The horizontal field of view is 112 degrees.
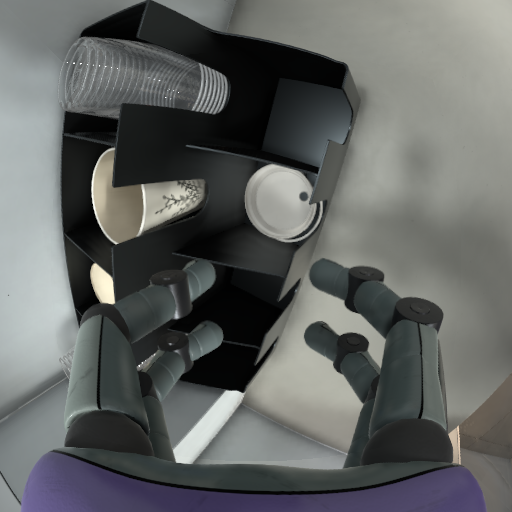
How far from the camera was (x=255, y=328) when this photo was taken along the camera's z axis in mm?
322

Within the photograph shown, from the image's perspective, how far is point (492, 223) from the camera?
21.7 centimetres

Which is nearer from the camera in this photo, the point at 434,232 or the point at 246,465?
the point at 246,465

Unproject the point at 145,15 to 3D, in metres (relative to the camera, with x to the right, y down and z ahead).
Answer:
(-0.067, -0.146, 0.101)

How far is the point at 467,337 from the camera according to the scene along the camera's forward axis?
10.40 inches

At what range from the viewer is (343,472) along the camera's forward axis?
0.095 feet

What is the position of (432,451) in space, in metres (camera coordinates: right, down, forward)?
(0.030, 0.033, 0.028)

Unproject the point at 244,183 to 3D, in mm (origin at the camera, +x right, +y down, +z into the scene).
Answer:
(-14, -88, 310)

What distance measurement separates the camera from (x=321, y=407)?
0.42 m

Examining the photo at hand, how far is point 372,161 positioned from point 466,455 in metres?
2.30

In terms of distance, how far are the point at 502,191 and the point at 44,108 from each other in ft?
1.56

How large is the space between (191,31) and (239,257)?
0.21 meters

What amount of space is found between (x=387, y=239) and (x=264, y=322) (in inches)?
7.44

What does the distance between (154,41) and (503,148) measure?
0.35 metres

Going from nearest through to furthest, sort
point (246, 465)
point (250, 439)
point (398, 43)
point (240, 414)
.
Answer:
point (246, 465) < point (398, 43) < point (250, 439) < point (240, 414)

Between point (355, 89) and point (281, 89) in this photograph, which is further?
point (281, 89)

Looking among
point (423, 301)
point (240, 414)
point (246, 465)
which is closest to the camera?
point (246, 465)

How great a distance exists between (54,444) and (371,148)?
51.8cm

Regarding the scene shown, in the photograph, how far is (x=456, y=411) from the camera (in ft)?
0.96

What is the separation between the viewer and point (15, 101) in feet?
0.40

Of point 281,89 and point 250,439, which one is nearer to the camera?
point 281,89

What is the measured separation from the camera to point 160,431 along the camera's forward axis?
72 mm

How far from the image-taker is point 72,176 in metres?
0.20
